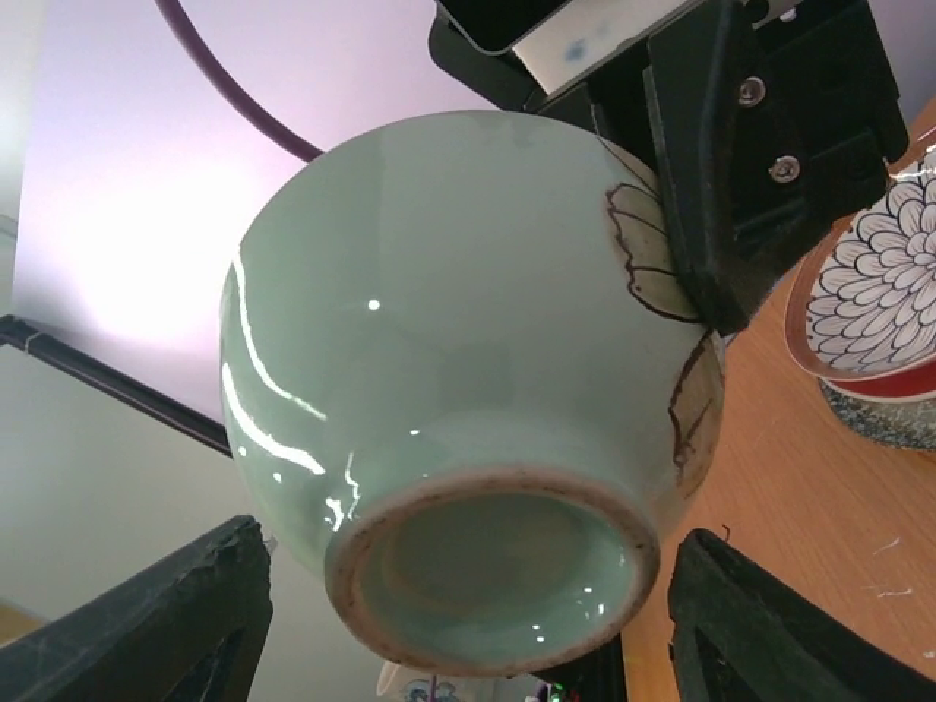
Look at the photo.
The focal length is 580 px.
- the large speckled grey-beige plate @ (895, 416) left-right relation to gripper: Right.
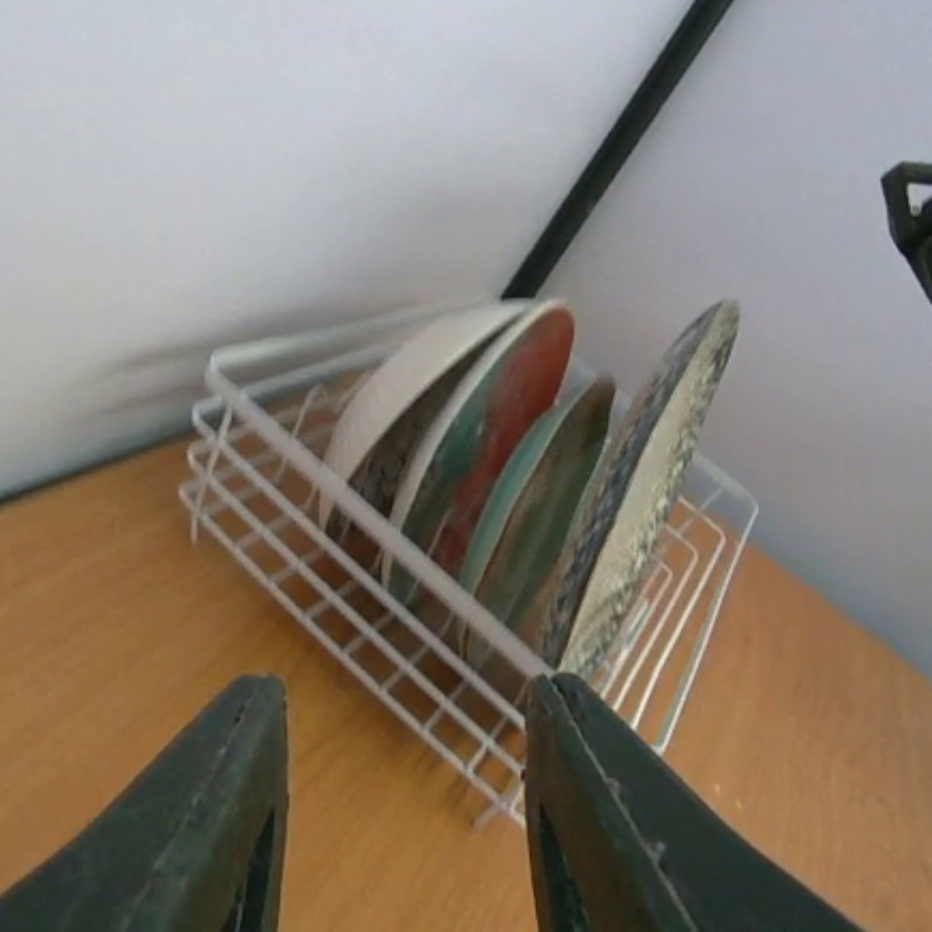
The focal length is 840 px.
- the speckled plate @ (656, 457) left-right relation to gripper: Right.
